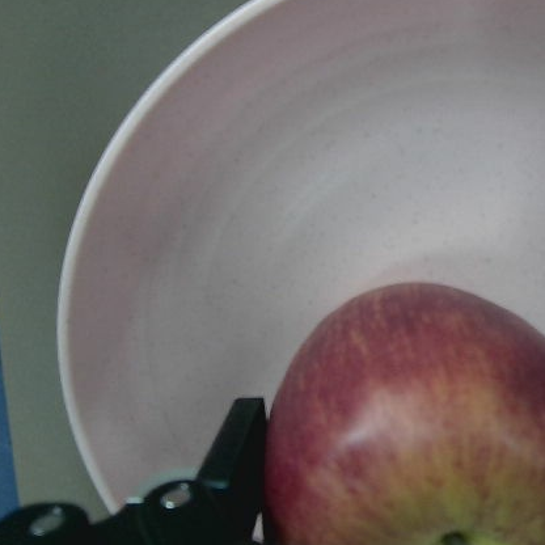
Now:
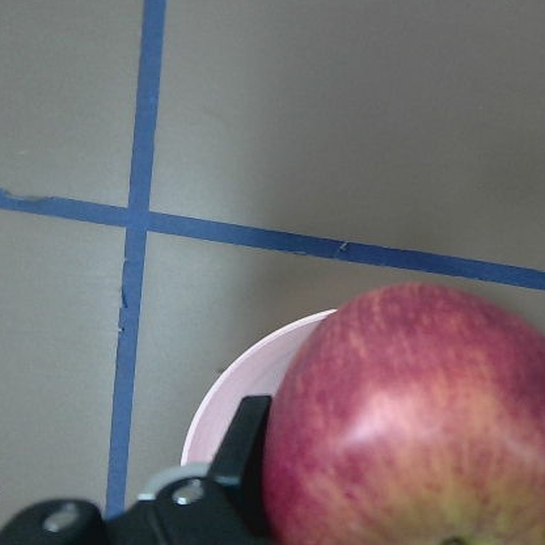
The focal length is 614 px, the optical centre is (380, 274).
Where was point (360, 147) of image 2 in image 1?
out of view
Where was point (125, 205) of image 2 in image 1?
out of view
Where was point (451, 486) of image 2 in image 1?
moved
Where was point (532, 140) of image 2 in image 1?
out of view
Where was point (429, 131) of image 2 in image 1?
out of view
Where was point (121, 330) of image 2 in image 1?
out of view
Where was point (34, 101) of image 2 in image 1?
out of view
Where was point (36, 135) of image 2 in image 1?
out of view
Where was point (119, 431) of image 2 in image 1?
out of view
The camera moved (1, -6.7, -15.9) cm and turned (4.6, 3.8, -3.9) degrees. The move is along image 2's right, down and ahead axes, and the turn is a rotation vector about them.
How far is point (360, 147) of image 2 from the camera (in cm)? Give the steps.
In image 1: out of view, so can't triangulate
Depth ≈ 29.2 cm
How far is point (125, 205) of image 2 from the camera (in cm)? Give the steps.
In image 1: out of view, so can't triangulate
Depth ≈ 29.4 cm
